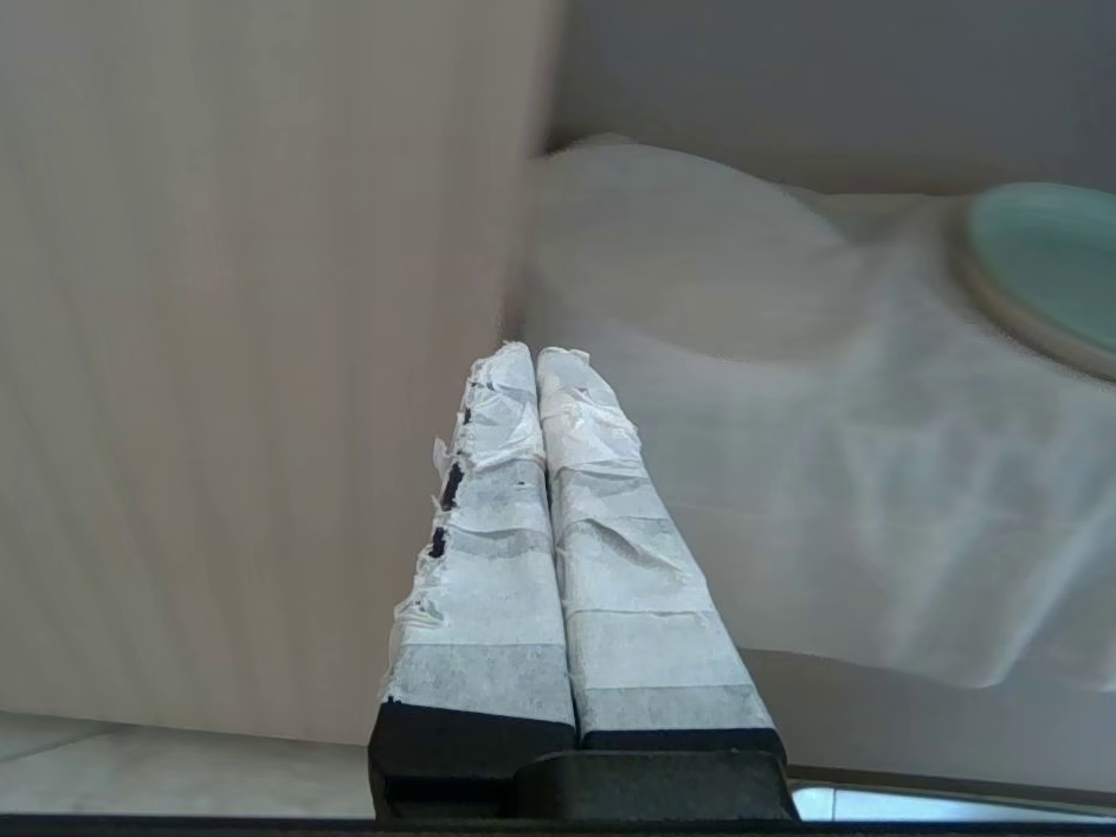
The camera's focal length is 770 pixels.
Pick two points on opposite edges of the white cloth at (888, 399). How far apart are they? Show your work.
Real size: about 35.9 cm
Edges: (845, 660), (922, 197)
Size in the image = sqrt((922 - 845)^2 + (660 - 197)^2) = 469 px
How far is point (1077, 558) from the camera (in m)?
0.468
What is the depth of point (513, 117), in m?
0.292
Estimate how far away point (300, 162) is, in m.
0.309
